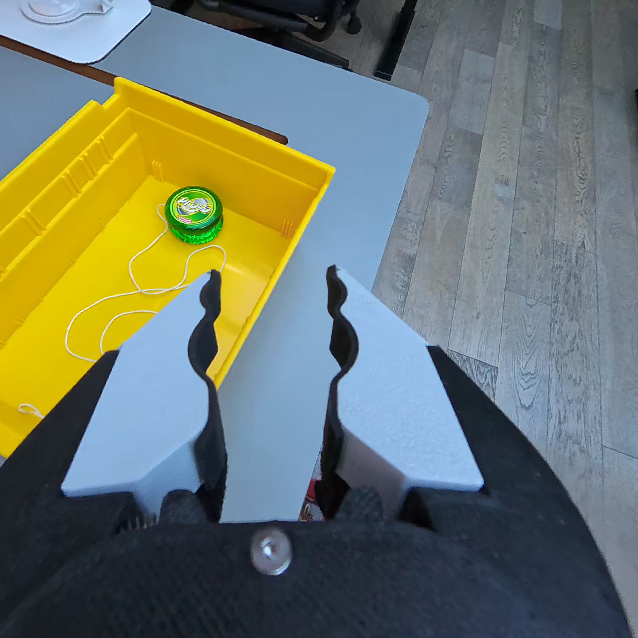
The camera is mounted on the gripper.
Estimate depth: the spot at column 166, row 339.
About 9.2 cm
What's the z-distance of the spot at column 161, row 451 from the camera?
About 6.5 cm
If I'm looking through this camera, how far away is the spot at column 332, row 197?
About 40.6 cm
